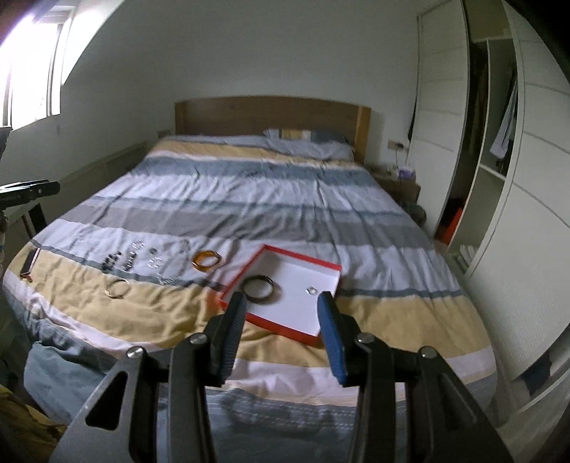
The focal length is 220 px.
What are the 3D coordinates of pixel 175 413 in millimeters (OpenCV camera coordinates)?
(-31, 51, 43)

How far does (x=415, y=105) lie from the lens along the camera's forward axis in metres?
1.54

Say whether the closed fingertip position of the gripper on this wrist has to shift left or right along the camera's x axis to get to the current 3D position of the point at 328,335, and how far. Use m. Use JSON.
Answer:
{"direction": "right", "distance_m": 0.021}

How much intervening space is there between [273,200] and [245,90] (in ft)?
4.82

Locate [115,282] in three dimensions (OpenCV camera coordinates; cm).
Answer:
(-42.8, 11.0, 43.6)

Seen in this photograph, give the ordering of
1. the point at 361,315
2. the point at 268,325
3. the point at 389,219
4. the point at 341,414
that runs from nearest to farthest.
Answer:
the point at 341,414, the point at 268,325, the point at 361,315, the point at 389,219

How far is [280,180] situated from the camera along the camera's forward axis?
1.09 m

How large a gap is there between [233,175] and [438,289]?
107.0 centimetres

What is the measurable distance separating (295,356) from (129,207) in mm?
856

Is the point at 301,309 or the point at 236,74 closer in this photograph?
the point at 301,309

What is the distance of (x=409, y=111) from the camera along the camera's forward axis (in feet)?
5.21

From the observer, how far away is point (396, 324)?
0.39 m

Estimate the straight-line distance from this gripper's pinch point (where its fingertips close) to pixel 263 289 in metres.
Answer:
0.36

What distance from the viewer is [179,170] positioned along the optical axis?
120.7 cm

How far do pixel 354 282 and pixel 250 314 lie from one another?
257 millimetres

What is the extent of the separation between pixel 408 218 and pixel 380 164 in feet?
4.47

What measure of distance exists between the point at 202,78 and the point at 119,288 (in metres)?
2.06

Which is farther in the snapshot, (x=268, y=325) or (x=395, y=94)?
(x=395, y=94)

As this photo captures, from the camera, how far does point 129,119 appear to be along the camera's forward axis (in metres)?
1.55

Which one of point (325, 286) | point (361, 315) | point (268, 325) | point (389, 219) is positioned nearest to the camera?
point (268, 325)

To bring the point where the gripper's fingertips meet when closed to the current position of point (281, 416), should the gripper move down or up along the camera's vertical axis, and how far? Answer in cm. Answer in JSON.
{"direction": "down", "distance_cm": 22.0}

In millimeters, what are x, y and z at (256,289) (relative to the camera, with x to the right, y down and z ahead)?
(-57, 111, 482)

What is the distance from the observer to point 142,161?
132.4cm

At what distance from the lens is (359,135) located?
173.3 centimetres

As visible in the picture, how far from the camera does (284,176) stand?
1.16 m

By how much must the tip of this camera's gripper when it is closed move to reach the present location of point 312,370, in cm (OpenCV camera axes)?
(5.0, 18.3, 18.9)

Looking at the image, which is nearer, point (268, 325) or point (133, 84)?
point (268, 325)
